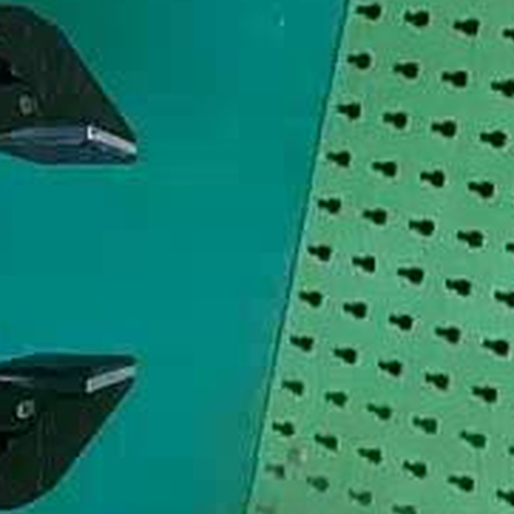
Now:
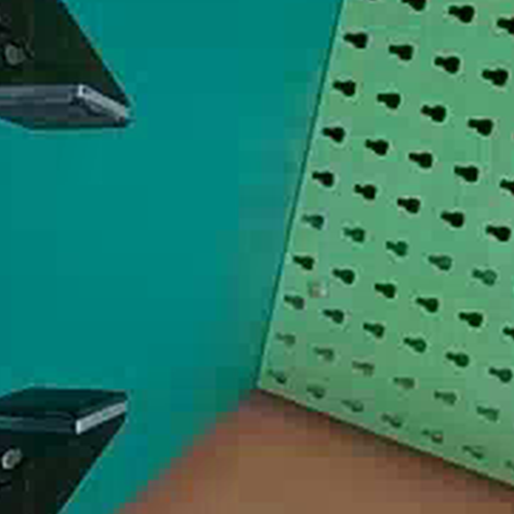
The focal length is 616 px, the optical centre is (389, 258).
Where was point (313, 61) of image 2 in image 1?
[287, 228]
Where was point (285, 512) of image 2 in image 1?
out of view
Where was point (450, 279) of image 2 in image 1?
[437, 441]
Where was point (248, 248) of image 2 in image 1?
[224, 424]
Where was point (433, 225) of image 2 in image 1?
[416, 386]
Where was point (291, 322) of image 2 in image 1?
[272, 492]
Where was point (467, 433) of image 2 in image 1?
out of view
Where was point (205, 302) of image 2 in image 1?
[178, 492]
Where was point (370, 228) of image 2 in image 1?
[351, 391]
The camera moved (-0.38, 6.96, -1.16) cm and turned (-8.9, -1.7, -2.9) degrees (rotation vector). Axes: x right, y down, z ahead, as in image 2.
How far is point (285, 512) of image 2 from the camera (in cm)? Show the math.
Match in image 1: out of view, so can't triangulate
Depth ≈ 65.0 cm
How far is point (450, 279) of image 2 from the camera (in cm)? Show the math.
Match in image 1: (437, 441)
Lens distortion: small
Corrected for the turn = (437, 441) rotated by (8.9, 1.7, 2.9) degrees = (447, 344)
Shift in y = 344 - 279 = 65 px
Pixels from centre = 344 - 258 = 86 px
Depth = (focal length * move down - pixels from centre * move ahead) / shift = (616 * 6.96 - 86 * (-1.16)) / 65 = (4287.36 - (-99.76)) / 65 = 4387.12 / 65 = 67.5 cm
